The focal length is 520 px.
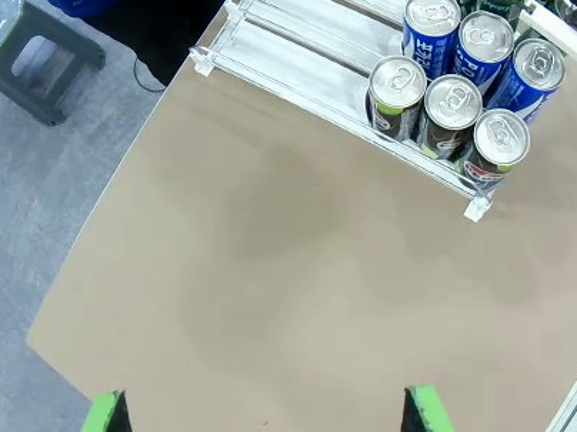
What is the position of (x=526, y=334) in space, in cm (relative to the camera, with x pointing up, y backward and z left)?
(-12.6, -50.7, -26.0)

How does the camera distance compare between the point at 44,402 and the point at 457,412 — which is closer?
the point at 457,412

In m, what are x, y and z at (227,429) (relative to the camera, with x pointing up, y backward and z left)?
(-0.242, -0.544, 0.068)

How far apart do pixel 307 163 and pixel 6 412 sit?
61.21 inches

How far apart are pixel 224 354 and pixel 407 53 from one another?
1.222ft

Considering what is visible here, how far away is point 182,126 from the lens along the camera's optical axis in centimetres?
60.3

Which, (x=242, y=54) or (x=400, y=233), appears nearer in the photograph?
(x=400, y=233)

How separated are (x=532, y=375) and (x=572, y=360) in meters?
0.051

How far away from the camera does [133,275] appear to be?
58.7cm

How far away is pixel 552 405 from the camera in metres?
0.490

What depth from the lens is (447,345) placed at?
0.520 meters

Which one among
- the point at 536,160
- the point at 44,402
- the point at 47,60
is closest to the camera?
the point at 536,160

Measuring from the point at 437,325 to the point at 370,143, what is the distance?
0.699ft

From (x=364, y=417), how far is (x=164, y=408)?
9.09 inches

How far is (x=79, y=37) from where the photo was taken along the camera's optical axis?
4.979 feet

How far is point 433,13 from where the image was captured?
1.309ft

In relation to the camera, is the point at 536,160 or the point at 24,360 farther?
the point at 24,360

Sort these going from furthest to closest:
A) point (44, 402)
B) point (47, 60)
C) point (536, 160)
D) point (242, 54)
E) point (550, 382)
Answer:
point (47, 60)
point (44, 402)
point (242, 54)
point (536, 160)
point (550, 382)

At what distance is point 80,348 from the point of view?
0.586 m

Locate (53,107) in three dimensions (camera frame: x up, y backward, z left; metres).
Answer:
(0.375, -1.590, 0.792)

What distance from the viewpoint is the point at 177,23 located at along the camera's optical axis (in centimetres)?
84.8

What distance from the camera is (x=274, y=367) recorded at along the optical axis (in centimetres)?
54.6

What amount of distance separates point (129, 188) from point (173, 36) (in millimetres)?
400
